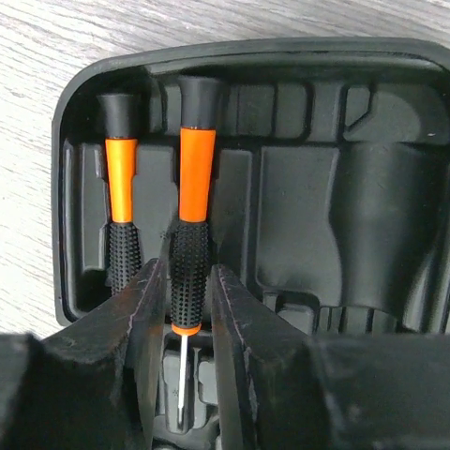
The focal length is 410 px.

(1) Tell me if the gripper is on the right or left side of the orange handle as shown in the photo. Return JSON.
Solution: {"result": "right"}
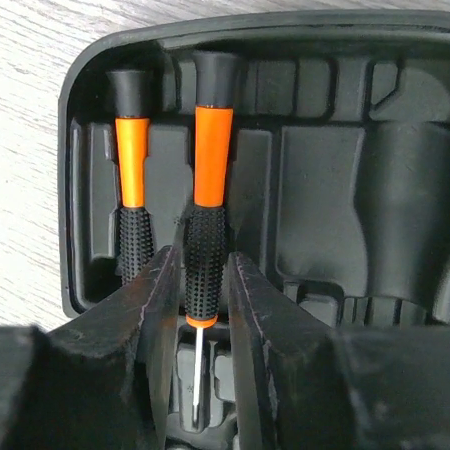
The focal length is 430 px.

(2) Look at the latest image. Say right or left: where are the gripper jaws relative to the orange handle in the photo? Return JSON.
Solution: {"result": "right"}
